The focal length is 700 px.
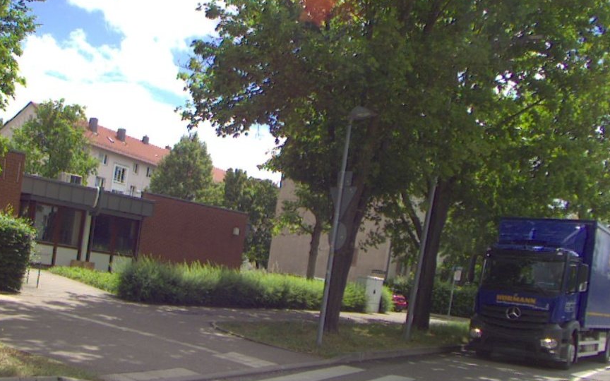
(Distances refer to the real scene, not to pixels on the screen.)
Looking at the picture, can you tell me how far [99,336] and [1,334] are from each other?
1902 millimetres

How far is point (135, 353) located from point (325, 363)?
4274mm

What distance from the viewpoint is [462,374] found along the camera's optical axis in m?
15.2

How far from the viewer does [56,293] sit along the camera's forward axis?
57.2 feet

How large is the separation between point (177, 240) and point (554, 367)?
15772 millimetres

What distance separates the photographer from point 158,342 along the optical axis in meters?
12.2

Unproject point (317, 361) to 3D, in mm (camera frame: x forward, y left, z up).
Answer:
(13585, -246, -3217)

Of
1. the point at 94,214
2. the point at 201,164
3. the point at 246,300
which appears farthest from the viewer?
the point at 201,164

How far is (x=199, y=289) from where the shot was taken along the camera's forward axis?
850 inches

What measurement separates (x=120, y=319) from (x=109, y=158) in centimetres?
6552

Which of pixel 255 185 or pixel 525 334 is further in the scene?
pixel 255 185

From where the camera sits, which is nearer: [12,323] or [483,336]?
[12,323]

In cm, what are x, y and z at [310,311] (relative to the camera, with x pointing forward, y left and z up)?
(2794, -21, -462)

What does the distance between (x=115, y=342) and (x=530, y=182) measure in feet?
61.1

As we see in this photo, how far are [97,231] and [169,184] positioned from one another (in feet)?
105

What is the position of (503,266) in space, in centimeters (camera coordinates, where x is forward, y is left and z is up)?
(2168, -573, -222)

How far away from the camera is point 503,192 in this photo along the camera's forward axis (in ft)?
84.5

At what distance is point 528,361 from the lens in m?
21.1

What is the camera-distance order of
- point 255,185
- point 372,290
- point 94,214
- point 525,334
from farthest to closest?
point 255,185 > point 372,290 > point 94,214 > point 525,334

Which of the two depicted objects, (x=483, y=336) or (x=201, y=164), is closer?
(x=483, y=336)

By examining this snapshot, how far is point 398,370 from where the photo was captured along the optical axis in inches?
566

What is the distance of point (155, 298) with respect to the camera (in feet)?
64.7

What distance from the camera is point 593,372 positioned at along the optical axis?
1972cm
